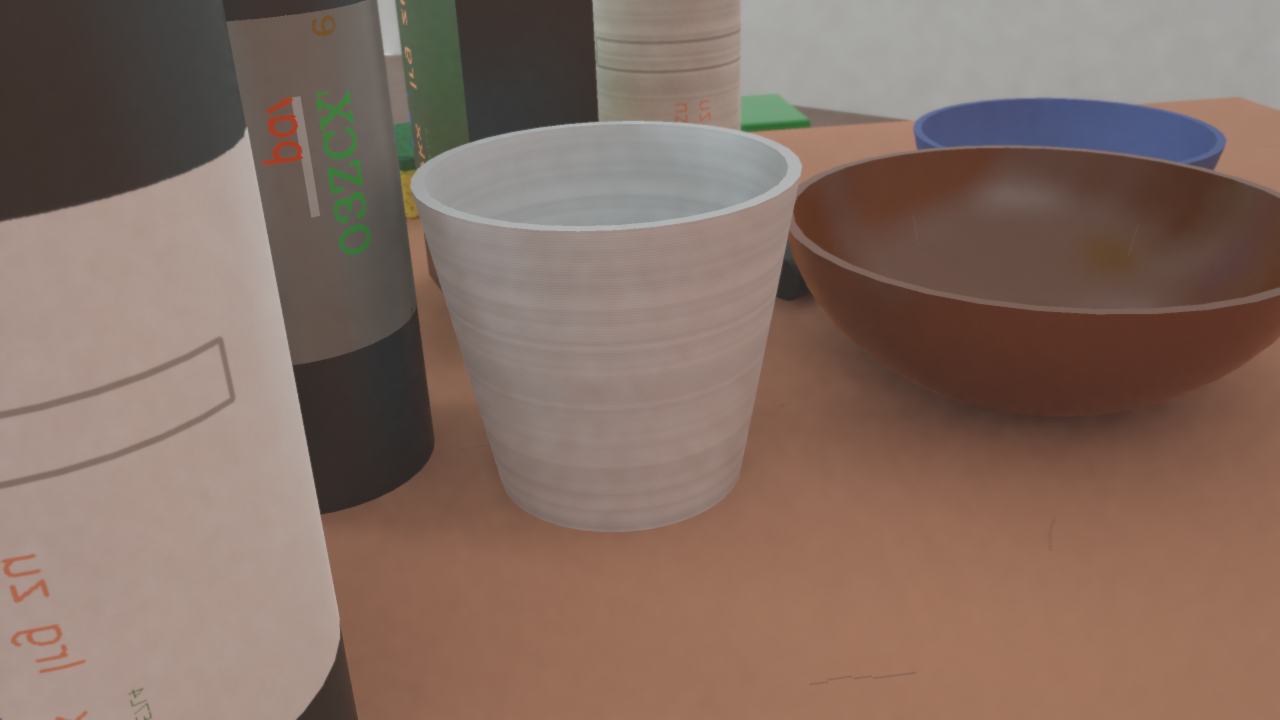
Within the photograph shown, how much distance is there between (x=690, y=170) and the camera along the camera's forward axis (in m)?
0.29

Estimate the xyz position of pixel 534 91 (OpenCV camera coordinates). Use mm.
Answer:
(-30, -76, 315)

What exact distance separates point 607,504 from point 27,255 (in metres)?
0.16

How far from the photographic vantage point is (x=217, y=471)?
0.13m

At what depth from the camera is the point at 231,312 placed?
0.13 m

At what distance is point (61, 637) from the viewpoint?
12.3 cm

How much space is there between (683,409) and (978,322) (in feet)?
0.24

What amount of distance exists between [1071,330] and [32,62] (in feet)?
0.69

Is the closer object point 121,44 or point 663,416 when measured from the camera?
point 121,44

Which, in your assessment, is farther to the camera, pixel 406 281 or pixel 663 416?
pixel 406 281

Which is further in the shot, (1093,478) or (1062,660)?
(1093,478)

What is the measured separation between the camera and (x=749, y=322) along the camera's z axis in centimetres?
24.2

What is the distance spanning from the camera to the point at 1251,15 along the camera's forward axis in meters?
2.73

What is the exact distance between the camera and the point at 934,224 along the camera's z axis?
0.37m

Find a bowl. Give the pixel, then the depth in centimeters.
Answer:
(1043, 257), 36.4 centimeters

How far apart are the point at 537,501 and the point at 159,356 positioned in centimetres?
14.7

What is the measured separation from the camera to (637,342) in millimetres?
228

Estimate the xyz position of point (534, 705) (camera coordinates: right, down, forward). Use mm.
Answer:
(-20, 64, 208)
